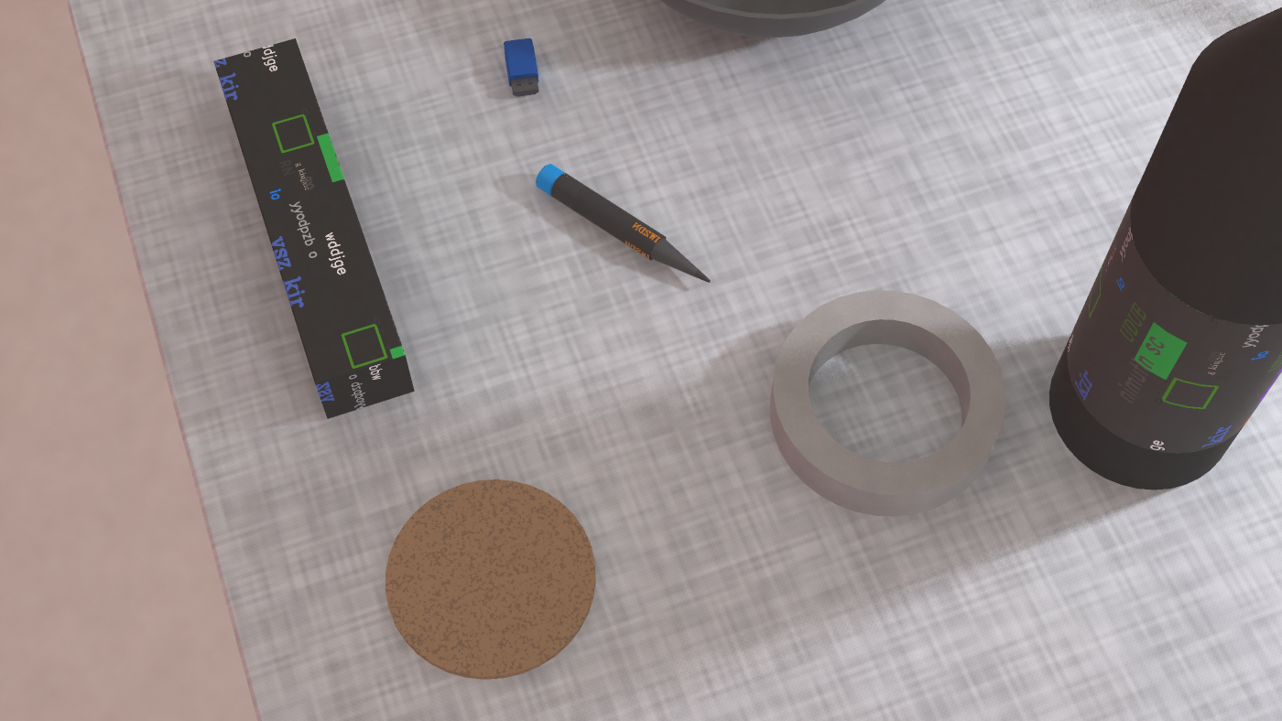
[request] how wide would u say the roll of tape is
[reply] Somewhere near 10.7 centimeters.
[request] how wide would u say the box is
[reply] Somewhere near 4.3 centimeters.
